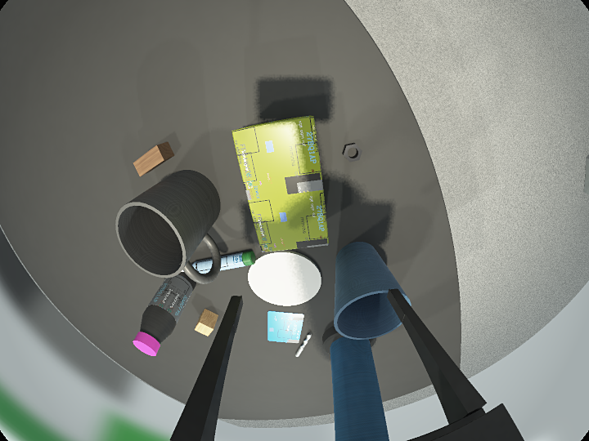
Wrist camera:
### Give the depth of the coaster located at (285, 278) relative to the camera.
Approximately 27.6 cm

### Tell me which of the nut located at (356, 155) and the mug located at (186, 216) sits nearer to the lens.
The mug

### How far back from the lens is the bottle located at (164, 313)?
Approximately 21.4 cm

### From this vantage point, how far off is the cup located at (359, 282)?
Approximately 18.4 cm

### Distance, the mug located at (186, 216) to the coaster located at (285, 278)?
Approximately 15.3 cm

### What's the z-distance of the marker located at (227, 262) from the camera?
Approximately 25.4 cm

